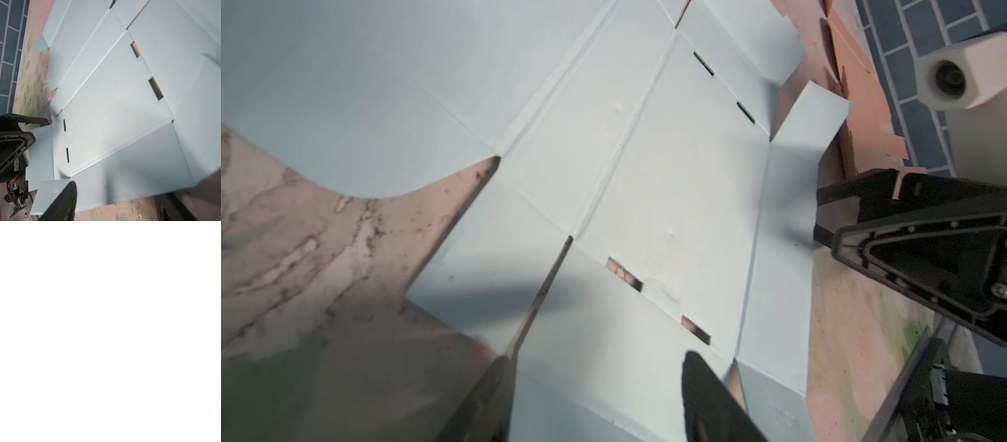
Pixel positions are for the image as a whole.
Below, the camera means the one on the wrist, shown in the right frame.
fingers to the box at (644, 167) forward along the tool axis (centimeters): 8.4
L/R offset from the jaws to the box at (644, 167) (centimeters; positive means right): 2.6
